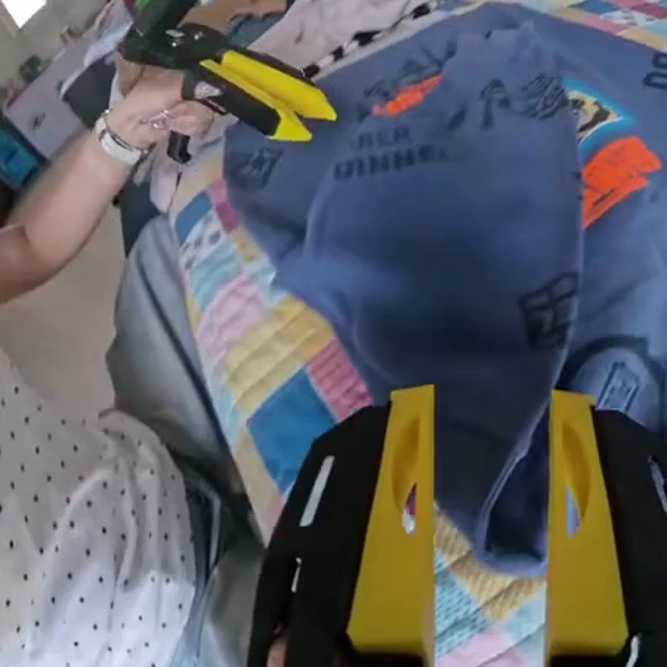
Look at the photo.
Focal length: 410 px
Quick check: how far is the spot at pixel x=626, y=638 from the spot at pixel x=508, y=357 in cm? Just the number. 19.6
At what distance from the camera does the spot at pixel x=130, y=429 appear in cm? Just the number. 52.7
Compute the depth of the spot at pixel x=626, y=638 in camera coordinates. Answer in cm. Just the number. 4.0
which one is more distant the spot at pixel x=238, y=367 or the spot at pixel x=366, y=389 spot at pixel x=238, y=367
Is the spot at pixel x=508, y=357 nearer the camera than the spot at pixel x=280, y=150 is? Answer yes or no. Yes.
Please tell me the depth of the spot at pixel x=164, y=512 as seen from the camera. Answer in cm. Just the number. 43.8
